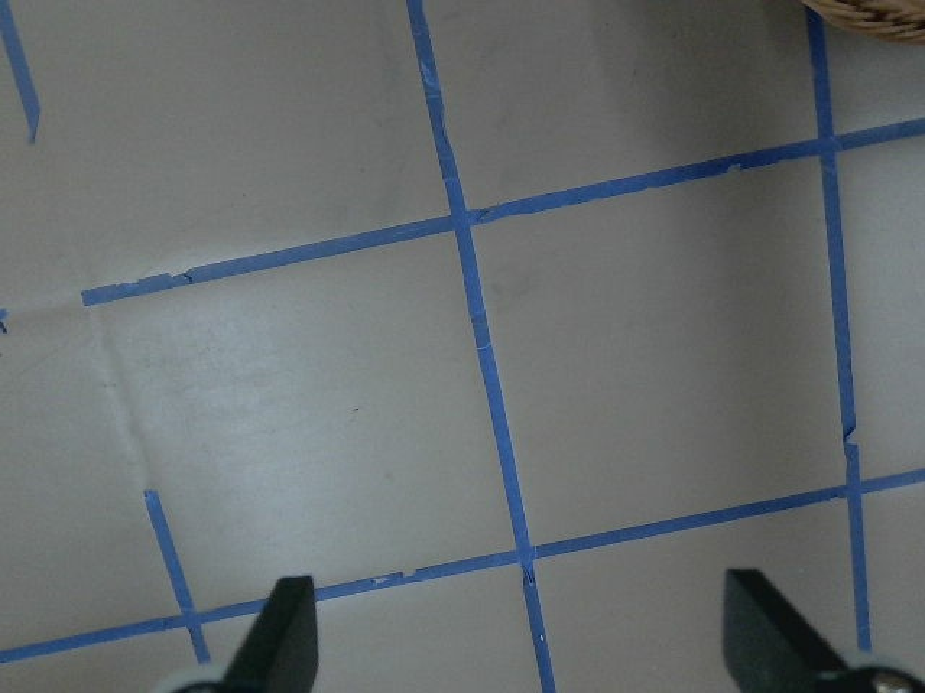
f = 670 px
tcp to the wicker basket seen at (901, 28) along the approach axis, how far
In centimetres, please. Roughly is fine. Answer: 20cm.
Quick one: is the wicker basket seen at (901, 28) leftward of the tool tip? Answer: No.
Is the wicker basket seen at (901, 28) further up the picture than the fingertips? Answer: Yes.
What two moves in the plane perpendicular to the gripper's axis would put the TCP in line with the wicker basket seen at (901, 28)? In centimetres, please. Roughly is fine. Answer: Right 21cm; up 20cm.
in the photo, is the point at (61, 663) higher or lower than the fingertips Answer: Lower.
